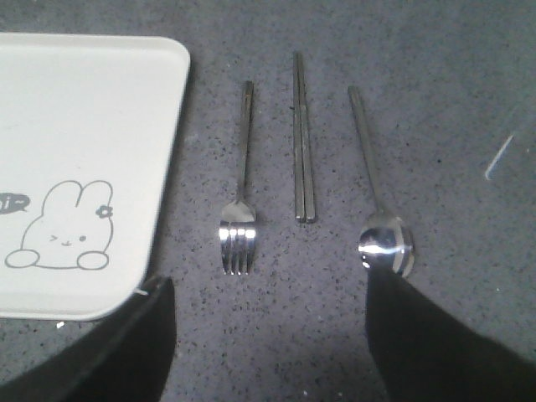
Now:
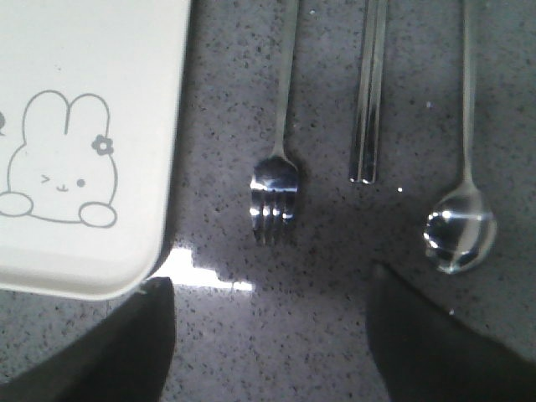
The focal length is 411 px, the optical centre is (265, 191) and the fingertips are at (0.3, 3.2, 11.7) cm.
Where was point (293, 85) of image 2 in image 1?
[249, 166]
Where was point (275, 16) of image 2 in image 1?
[234, 131]
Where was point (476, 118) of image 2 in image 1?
[381, 177]
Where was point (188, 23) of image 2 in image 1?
[175, 134]
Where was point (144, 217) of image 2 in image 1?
[132, 258]
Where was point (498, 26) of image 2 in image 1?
[382, 127]
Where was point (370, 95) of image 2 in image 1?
[303, 167]
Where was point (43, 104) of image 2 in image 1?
[62, 189]
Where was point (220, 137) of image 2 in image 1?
[196, 201]
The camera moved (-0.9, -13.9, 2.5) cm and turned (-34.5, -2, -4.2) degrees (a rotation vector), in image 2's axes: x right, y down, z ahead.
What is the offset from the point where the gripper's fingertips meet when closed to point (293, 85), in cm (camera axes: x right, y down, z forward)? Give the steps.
In image 1: (249, 166)
Lens distortion: small
Corrected for the turn = (249, 166) rotated by (34.5, 2, 4.2) degrees = (275, -130)
Parallax in y = -130 − 85 = -215 px
Pixels from centre = -130 − 191 = -321 px
Depth = (focal length × move down − pixels from centre × move ahead) / parallax = (411 × (-13.9) − (-321) × 2.5) / (-215) = (-5712.9 − (-802.5)) / (-215) = -4910.4 / (-215) = 22.8 cm
Right of the camera = (x − centre x) × depth / focal length = (293 − 265) × 22.8 / 411 = 1.6 cm
Down from the camera = (y − centre y) × depth / focal length = (85 − 191) × 22.8 / 411 = -5.9 cm
From the fingertips = (right, down, depth) − fingertips = (1.6, -5.9, 22.8) − (0.3, 3.2, 11.7) = (1.3, -9.1, 11.1) cm
Would the fingertips close on that exact spot? no
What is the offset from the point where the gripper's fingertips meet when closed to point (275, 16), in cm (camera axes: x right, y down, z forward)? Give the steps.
In image 1: (234, 131)
Lens distortion: small
Corrected for the turn = (234, 131) rotated by (34.5, 2, 4.2) degrees = (258, -192)
Parallax in y = -192 − 16 = -208 px
Pixels from centre = -192 − 191 = -383 px
Depth = (focal length × move down − pixels from centre × move ahead) / parallax = (411 × (-13.9) − (-383) × 2.5) / (-208) = (-5712.9 − (-957.5)) / (-208) = -4755.4 / (-208) = 22.9 cm
Right of the camera = (x − centre x) × depth / focal length = (275 − 265) × 22.9 / 411 = 0.6 cm
Down from the camera = (y − centre y) × depth / focal length = (16 − 191) × 22.9 / 411 = -9.8 cm
From the fingertips = (right, down, depth) − fingertips = (0.6, -9.8, 22.9) − (0.3, 3.2, 11.7) = (0.3, -13.0, 11.2) cm
Would the fingertips close on that exact spot? no
